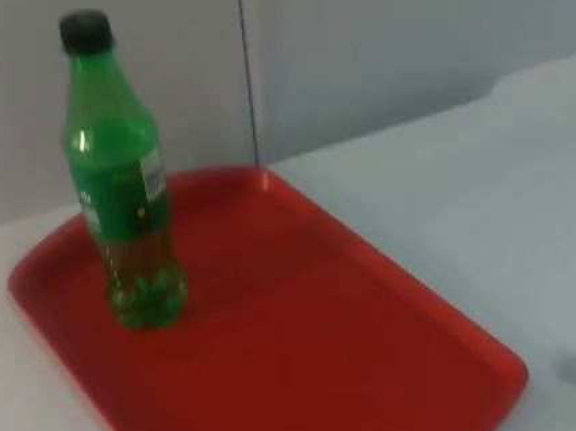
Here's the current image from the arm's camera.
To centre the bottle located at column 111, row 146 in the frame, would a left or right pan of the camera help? left
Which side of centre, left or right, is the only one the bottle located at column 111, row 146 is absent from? right
